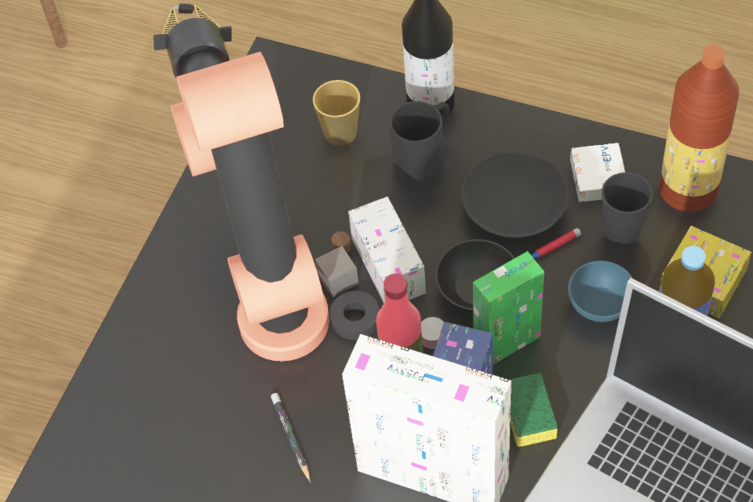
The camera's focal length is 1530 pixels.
1. For the log: distance between the marker at (556, 243) and the point at (43, 304) (feet)? Reply in plain English.
The distance from the marker at (556, 243) to the point at (43, 304) is 4.1 feet.
2. Tell me how far into the scene the marker at (556, 243) sits, measured from the camera. (in feet) Reply in plain English.
The range from the camera to the marker at (556, 243) is 7.4 feet.
3. I'm checking: the point at (616, 292) further than 10 feet from the camera? Return a boolean.
false
4. Checking: how far is the sponge at (531, 411) from my camera right now (feet)? Reply in plain English.
The distance between the lens and the sponge at (531, 411) is 6.8 feet.
